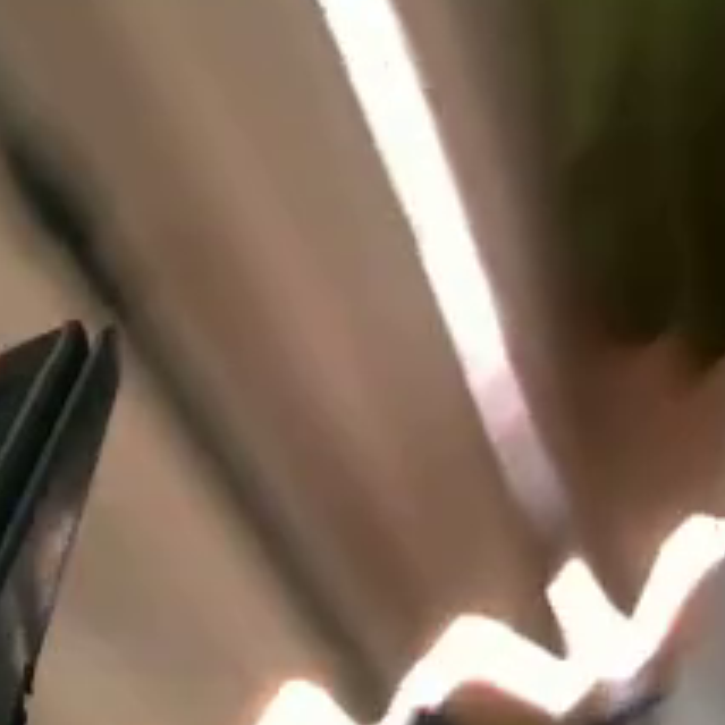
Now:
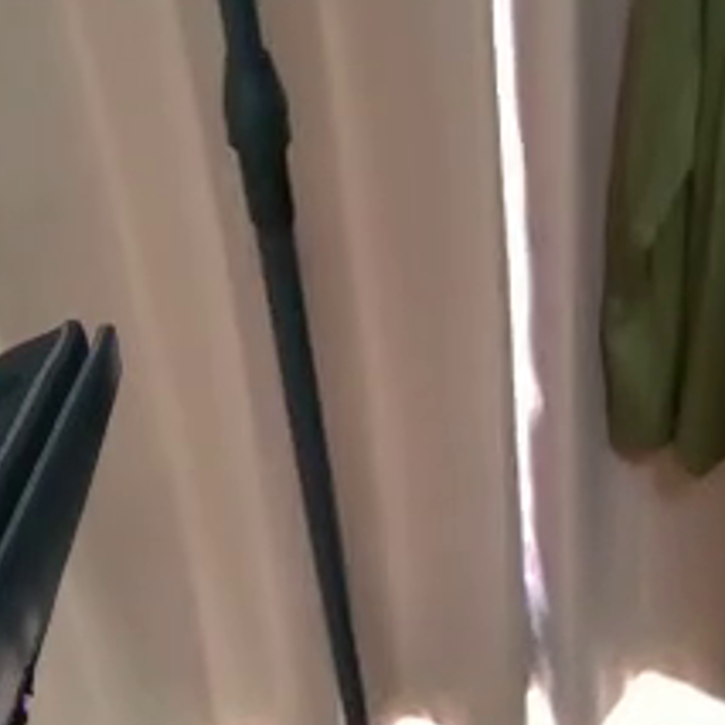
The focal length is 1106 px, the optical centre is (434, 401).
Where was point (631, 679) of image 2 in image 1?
[668, 532]
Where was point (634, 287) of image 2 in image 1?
[565, 179]
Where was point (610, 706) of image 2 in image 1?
[651, 563]
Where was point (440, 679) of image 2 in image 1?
[468, 601]
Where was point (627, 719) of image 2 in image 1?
[671, 583]
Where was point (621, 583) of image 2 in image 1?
[631, 465]
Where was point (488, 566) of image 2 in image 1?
[485, 492]
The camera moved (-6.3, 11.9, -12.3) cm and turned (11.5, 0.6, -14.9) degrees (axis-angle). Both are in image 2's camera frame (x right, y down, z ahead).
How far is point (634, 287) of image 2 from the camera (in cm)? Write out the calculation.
In image 1: (565, 179)
Lens distortion: small
With the camera's turn undone = (565, 179) rotated by (-11.5, -0.6, 14.9) degrees = (575, 440)
Disparity in y = 440 - 287 = 153 px
Pixels from centre = 440 - 401 = 39 px
Depth = (focal length * move down - pixels from centre * move ahead) / disparity = (1106 * 11.9 - 39 * (-12.3)) / 153 = (13161.4 - (-479.7)) / 153 = 13641.1 / 153 = 89.2 cm
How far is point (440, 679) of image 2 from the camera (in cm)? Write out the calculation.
In image 1: (468, 601)
Lens distortion: small
With the camera's turn undone = (468, 601) rotated by (-11.5, -0.6, 14.9) degrees = (373, 840)
Disparity in y = 840 - 679 = 161 px
Pixels from centre = 840 - 401 = 439 px
Depth = (focal length * move down - pixels from centre * move ahead) / disparity = (1106 * 11.9 - 439 * (-12.3)) / 161 = (13161.4 - (-5399.7)) / 161 = 18561.1 / 161 = 115.3 cm
